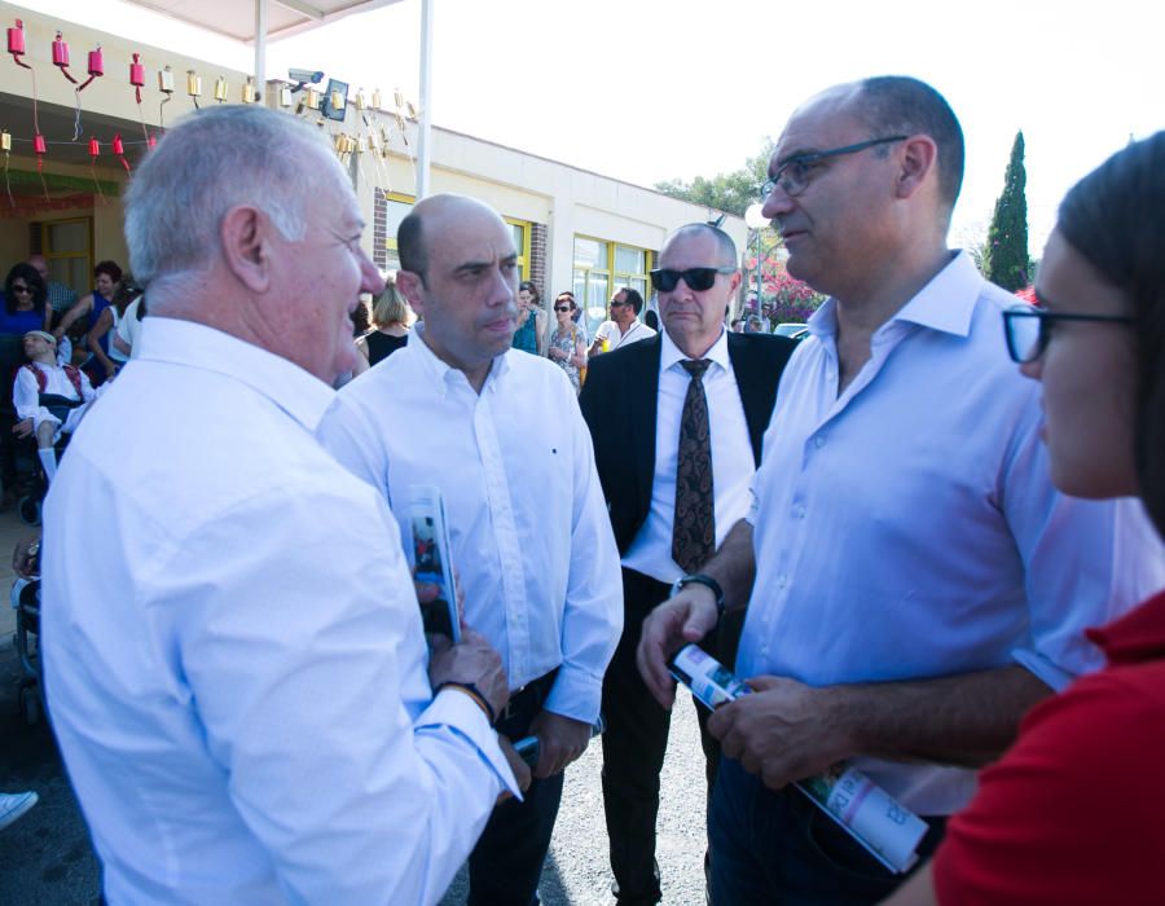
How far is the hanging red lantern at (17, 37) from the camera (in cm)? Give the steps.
Edge pixels: (15, 19), (16, 59)
Physical size ≈ 35.0 cm
Size in pixels = sqrt((16 - 15)^2 + (59 - 19)^2) = 40 px
Focal length ≈ 760 px
Distance = focal length * physical size / size in pixels = 760 * 35.0 / 40 = 665.0 cm
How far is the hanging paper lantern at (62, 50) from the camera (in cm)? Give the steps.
Edge pixels: (60, 32), (61, 68)
Physical size ≈ 32.7 cm
Size in pixels = sqrt((61 - 60)^2 + (68 - 32)^2) = 36 px
Distance = focal length * physical size / size in pixels = 760 * 32.7 / 36 = 690.3 cm
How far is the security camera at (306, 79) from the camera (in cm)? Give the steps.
Edge pixels: (288, 74), (324, 77)
Physical size ≈ 39.8 cm
Size in pixels = sqrt((324 - 288)^2 + (77 - 74)^2) = 36 px
Distance = focal length * physical size / size in pixels = 760 * 39.8 / 36 = 840.2 cm
